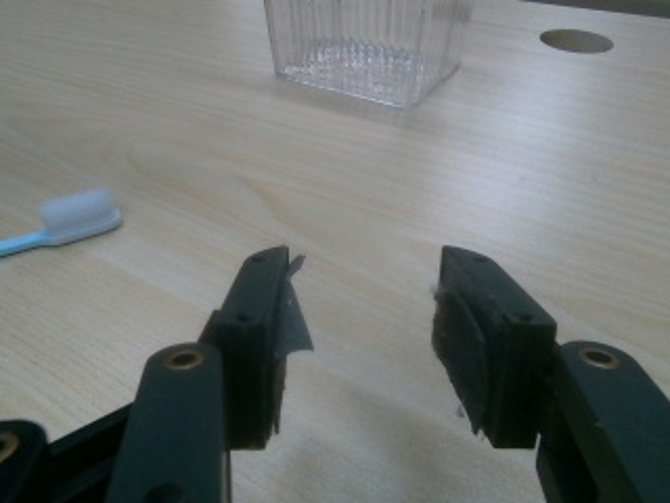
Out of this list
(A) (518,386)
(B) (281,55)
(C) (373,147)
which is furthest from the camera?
(B) (281,55)

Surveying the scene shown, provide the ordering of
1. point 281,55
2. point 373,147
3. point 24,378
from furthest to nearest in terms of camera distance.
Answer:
point 281,55, point 373,147, point 24,378

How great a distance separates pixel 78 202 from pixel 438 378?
0.156m

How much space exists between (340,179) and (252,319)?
0.150 meters

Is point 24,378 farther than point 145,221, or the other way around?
point 145,221

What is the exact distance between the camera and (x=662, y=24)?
355 mm

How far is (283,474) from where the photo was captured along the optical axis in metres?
0.120

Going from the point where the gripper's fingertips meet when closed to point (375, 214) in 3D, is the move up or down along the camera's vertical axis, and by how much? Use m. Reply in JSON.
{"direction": "up", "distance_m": 0.022}

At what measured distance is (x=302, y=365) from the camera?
0.143m

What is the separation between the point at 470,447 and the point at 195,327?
0.305ft

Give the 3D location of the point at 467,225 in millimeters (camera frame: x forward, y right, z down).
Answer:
(190, 55, -11)

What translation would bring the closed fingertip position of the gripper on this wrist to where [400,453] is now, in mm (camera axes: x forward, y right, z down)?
(11, 12, 48)

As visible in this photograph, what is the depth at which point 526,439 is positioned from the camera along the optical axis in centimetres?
7.5

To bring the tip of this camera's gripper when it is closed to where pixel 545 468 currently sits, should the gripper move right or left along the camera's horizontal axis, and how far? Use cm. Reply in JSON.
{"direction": "right", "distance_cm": 2.6}

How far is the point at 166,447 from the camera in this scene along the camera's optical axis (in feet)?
0.166

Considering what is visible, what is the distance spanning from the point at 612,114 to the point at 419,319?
0.188 meters

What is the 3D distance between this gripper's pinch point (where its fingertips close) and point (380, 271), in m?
0.060

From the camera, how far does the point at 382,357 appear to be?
5.71 inches

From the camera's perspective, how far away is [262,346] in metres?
0.070

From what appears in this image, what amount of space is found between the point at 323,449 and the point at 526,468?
0.177 ft

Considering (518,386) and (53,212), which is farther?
(53,212)

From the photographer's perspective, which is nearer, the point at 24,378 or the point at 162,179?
the point at 24,378

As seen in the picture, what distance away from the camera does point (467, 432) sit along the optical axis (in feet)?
0.419

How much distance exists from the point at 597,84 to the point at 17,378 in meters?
0.330

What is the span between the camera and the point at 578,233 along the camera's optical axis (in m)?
0.186

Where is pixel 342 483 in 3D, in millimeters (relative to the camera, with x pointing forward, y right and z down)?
(118, 2, 60)

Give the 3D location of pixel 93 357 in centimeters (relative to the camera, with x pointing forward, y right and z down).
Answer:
(14.5, -7.9, 3.4)
